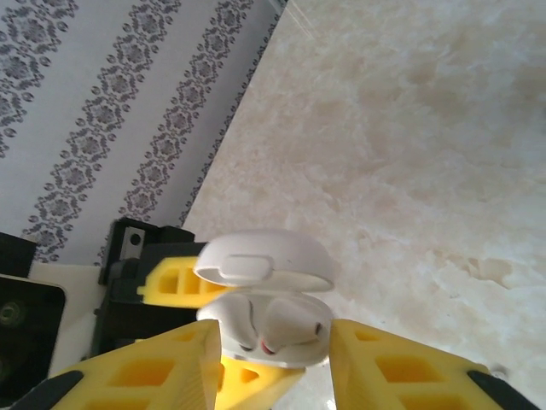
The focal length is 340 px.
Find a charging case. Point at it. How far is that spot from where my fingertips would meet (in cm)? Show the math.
Where the fingertips would meet: at (275, 335), depth ~ 9.3 cm
Charging case: at (271, 265), depth ~ 9.3 cm
Forward = object depth - fingertip depth = 9.3 - 9.3 = 0.0 cm
Right of the fingertips ~ -0.1 cm
Down from the fingertips ~ -2.0 cm
Distance = sqrt(forward**2 + right**2 + down**2) = sqrt(0.0**2 + (-0.1)**2 + (-2.0)**2) = 2.0 cm
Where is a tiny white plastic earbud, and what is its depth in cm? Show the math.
Location: (232, 309)
Edges: (213, 301), (257, 335)
Apparent size = sqrt((257 - 213)**2 + (335 - 301)**2) = 56 px
Physical size ~ 1.7 cm
Distance = focal length * physical size / apparent size = 340 * 1.7 / 56 = 10.3 cm
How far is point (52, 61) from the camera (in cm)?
51.4
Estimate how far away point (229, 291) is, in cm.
10.6
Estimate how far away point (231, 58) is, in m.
0.73
